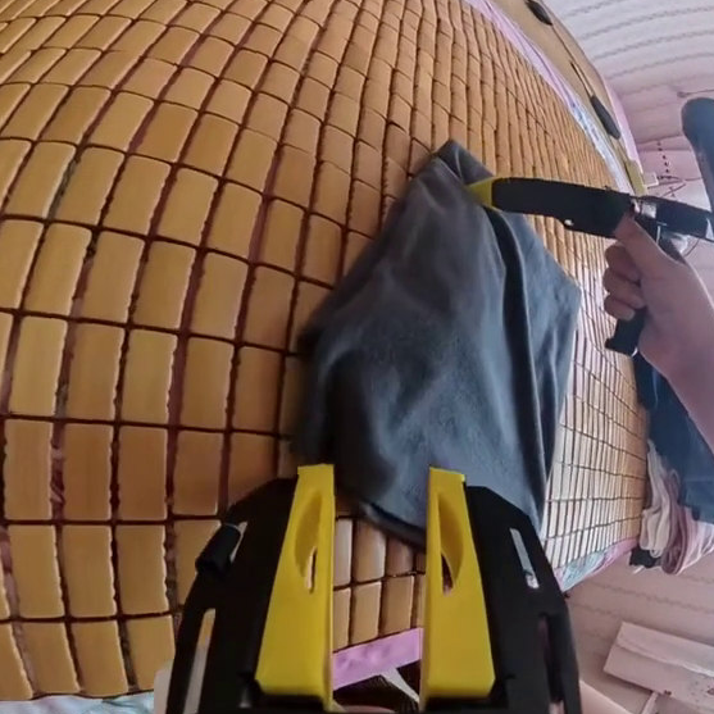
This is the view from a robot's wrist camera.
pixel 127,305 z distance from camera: 14 cm
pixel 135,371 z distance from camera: 14 cm
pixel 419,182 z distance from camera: 25 cm
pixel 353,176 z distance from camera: 22 cm
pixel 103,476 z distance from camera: 12 cm
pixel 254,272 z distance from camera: 17 cm
